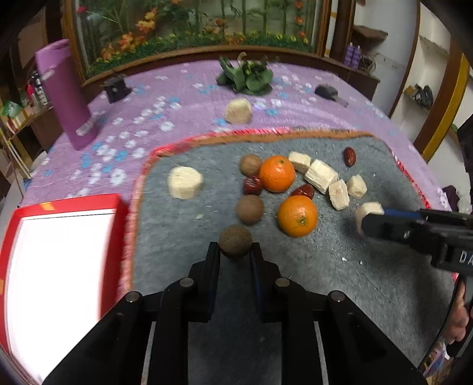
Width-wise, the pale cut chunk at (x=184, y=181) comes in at 3.2 cm.
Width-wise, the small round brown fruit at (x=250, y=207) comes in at 2.2 cm.
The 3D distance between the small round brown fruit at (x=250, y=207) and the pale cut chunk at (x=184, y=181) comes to 6.5 cm.
